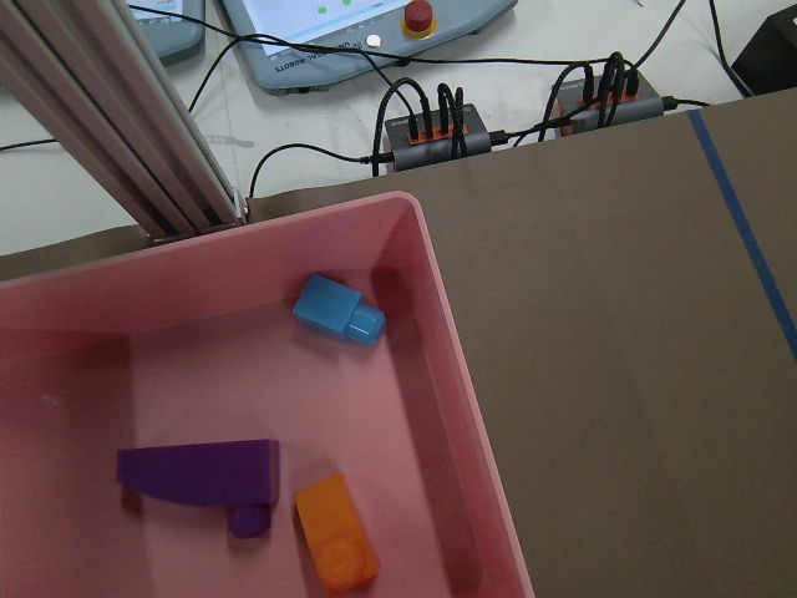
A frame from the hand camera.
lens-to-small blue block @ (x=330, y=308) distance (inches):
15.2
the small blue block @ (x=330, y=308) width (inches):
1.3
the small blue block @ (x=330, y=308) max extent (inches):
2.4
